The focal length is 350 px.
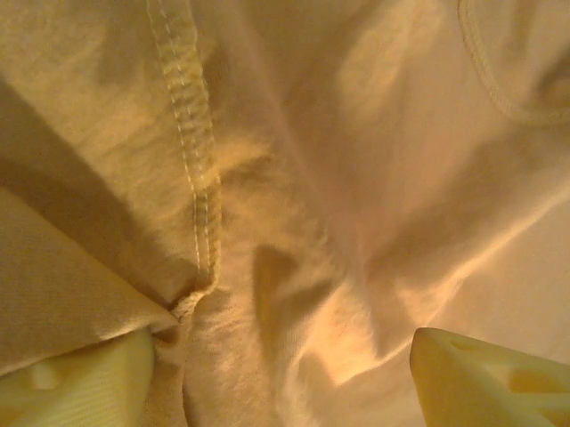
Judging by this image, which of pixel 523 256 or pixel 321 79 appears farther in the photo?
pixel 523 256

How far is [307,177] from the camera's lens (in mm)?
113

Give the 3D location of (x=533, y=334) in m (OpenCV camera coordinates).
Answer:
(0.173, 0.080, 0.235)

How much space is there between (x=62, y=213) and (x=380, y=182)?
0.10m

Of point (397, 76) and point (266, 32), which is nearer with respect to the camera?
point (266, 32)

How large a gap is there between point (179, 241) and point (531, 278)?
0.23 meters

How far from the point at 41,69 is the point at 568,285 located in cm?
32.7

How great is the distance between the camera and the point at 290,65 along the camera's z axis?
105mm

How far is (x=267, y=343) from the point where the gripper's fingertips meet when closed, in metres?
0.02

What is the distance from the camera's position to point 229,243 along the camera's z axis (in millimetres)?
105

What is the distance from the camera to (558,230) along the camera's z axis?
225mm

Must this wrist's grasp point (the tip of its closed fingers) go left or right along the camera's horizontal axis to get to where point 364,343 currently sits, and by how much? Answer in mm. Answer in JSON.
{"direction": "right", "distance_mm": 33}

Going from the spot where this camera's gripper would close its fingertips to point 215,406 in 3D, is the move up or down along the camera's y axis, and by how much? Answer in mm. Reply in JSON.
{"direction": "down", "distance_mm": 25}

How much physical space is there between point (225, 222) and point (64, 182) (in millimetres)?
43

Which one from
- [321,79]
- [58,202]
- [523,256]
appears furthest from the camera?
[523,256]

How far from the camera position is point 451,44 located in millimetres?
138

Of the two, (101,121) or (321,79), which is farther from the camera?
(321,79)

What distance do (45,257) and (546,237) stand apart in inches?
10.23

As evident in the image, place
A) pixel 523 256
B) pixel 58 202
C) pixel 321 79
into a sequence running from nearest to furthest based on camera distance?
pixel 58 202, pixel 321 79, pixel 523 256

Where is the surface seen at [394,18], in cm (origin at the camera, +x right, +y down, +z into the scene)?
(4.0, -6.9, 12.1)

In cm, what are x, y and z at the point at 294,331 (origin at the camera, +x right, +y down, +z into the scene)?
(0.5, 3.8, 11.6)

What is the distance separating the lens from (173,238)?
0.09m

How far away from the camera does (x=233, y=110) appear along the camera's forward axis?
9.6cm

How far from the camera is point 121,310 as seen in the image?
3.22 inches

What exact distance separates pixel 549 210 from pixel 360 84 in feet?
0.56

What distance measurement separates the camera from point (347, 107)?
0.12 metres

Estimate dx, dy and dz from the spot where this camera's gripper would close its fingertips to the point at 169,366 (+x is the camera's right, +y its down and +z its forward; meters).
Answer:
(-0.032, 0.009, 0.005)
